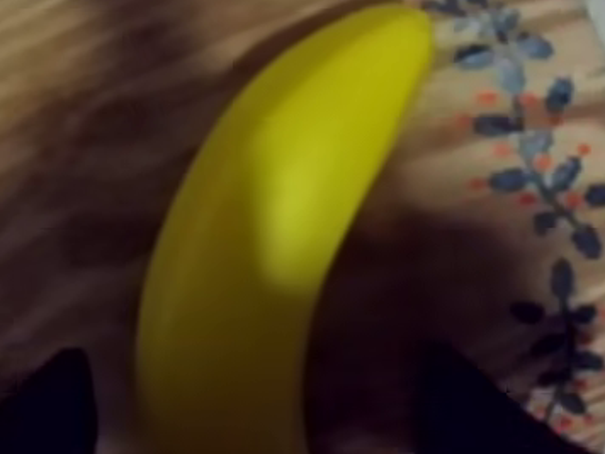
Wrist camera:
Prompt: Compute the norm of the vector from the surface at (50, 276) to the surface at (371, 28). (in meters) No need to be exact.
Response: ~0.08 meters

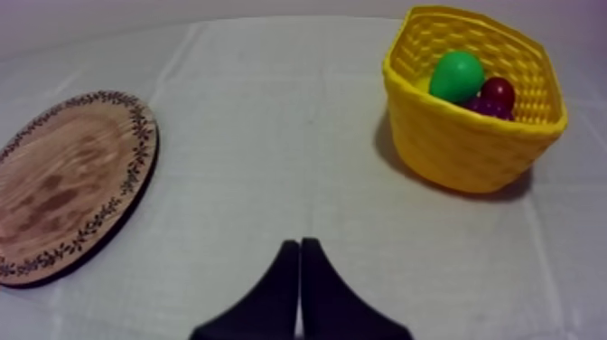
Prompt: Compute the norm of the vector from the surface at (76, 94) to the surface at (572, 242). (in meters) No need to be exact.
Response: ~0.69 meters

